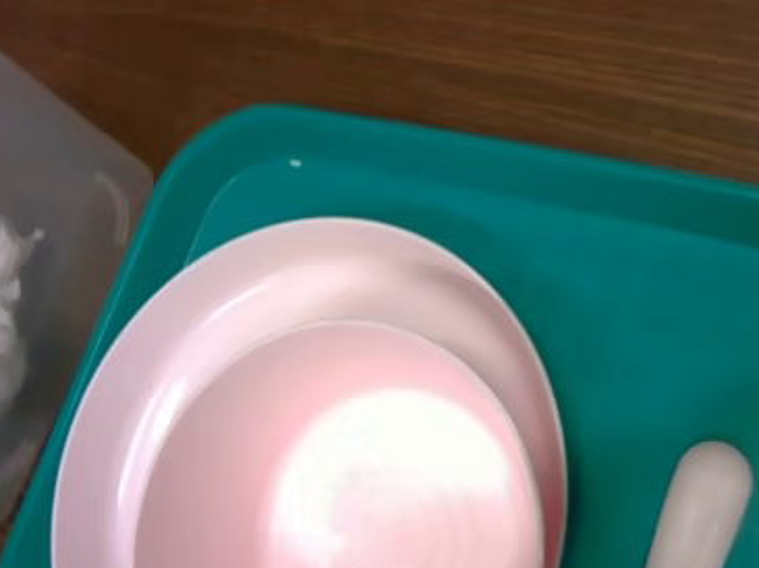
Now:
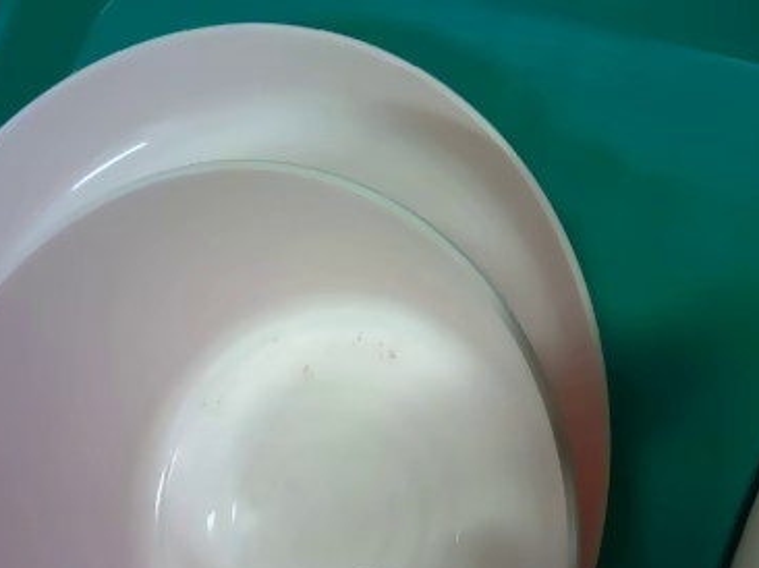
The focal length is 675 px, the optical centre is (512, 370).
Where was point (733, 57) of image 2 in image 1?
[637, 222]
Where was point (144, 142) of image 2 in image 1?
[252, 293]
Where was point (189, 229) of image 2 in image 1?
[292, 353]
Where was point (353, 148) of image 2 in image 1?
[394, 292]
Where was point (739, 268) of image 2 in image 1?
[648, 359]
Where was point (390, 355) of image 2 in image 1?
[427, 428]
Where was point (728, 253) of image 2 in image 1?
[641, 350]
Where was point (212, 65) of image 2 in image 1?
[299, 243]
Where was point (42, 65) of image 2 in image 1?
[174, 241]
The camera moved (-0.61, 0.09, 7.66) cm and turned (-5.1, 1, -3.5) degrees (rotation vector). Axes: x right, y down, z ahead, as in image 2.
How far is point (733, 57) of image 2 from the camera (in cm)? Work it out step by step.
Match in image 1: (637, 222)
Lens distortion: small
Without the rotation = (637, 222) rotated by (5.1, -1, 3.5) degrees = (638, 166)
Disparity in y = 166 − 57 = 109 px
Pixels from centre = 166 − 370 = -204 px
Depth = (focal length × move down − pixels from centre × move ahead) ÷ disparity = (675 × 0.09 − (-204) × 7.66) ÷ 109 = (60.75 − (-1562.64)) ÷ 109 = 1623.39 ÷ 109 = 14.9 cm
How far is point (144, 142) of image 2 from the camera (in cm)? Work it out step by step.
Match in image 1: (252, 293)
Lens distortion: small
Without the rotation = (252, 293) rotated by (5.1, -1, 3.5) degrees = (241, 214)
Disparity in x = 241 − 144 = 97 px
Pixels from centre = 241 − 512 = -271 px
Depth = (focal length × move right − pixels from centre × move ahead) ÷ disparity = (675 × (-0.61) − (-271) × 7.66) ÷ 97 = (-411.75 − (-2075.86)) ÷ 97 = 1664.11 ÷ 97 = 17.2 cm
